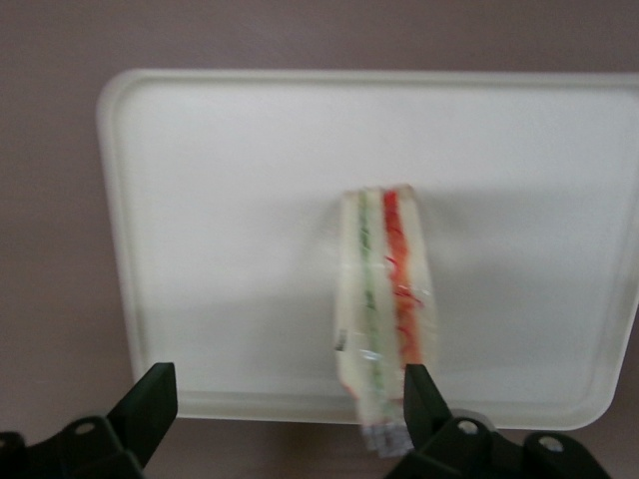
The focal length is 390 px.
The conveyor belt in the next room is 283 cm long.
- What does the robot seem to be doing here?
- It seems to be picking up or placing an item with its gripper at the white tray.
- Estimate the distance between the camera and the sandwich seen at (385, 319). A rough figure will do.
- 21 centimetres
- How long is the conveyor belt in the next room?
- The conveyor belt in the next room is 283 cm long.
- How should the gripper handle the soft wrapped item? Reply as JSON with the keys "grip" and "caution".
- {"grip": "gentle, across its sides", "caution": "avoid squashing it or tearing the clear wrap"}
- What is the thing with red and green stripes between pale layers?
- It looks like a sandwich in clear plastic wrapping.
